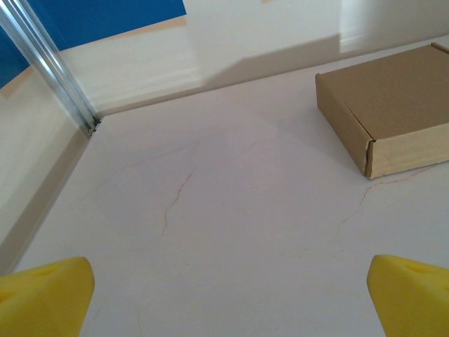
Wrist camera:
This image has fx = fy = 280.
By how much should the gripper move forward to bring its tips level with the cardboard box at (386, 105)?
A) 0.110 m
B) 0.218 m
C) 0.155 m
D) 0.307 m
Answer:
B
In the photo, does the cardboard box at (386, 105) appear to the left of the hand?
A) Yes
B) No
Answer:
B
